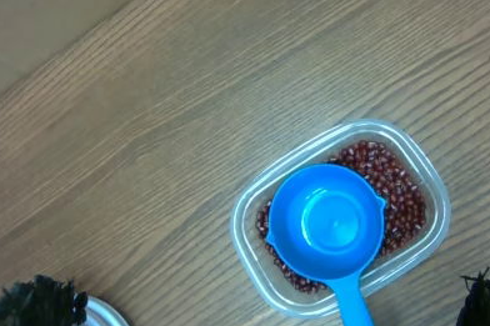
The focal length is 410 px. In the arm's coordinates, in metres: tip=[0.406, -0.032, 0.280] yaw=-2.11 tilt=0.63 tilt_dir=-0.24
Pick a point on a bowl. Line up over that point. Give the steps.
Bowl: at (296, 304)
Going straight down, the gripper lands at: (333, 246)
Offset right in the image ~ -0.026 m
Offset up in the image ~ -0.041 m
Image right, in the arm's axes = (cos(yaw), sin(yaw)) = (cos(-2.11), sin(-2.11)) = (-0.513, -0.858)
Image up, in the arm's axes = (-sin(yaw), cos(yaw)) = (0.858, -0.513)
Move = offset right * image right + offset up * image up = -0.026 * (-0.513, -0.858) + (-0.041) * (0.858, -0.513) = (-0.022, 0.043) m
Goal = tip + move = (0.406, -0.032) + (-0.022, 0.043) = (0.384, 0.011) m
Distance to move = sqrt((-0.022)**2 + 0.043**2) = 0.048 m
Lined up before the move (within 0.02 m)? 0.048 >= 0.02, so no
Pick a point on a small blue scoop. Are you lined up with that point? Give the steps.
Small blue scoop: at (328, 205)
Going straight down, the gripper lands at: (333, 246)
Offset right in the image ~ -0.003 m
Offset up in the image ~ 0.033 m
Image right, in the arm's axes = (cos(yaw), sin(yaw)) = (cos(-2.11), sin(-2.11)) = (-0.513, -0.858)
Image up, in the arm's axes = (-sin(yaw), cos(yaw)) = (0.858, -0.513)
Move = offset right * image right + offset up * image up = -0.003 * (-0.513, -0.858) + 0.033 * (0.858, -0.513) = (0.030, -0.014) m
Goal = tip + move = (0.406, -0.032) + (0.030, -0.014) = (0.436, -0.046) m
Distance to move = sqrt(0.030**2 + (-0.014)**2) = 0.033 m
Lined up (within 0.02 m)? 0.033 >= 0.02, so no
